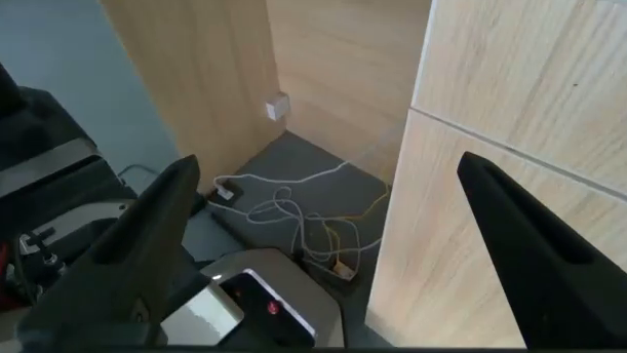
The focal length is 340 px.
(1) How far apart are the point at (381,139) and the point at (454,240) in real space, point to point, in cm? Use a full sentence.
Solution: The distance of the point at (381,139) from the point at (454,240) is about 69.6 cm.
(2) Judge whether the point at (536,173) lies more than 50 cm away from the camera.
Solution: No
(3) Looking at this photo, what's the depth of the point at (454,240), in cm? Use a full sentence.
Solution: The camera is separated from the point at (454,240) by 46.0 cm.
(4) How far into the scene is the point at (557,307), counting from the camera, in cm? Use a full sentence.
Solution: The distance from the camera to the point at (557,307) is 7.5 cm.
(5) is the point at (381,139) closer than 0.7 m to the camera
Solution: No
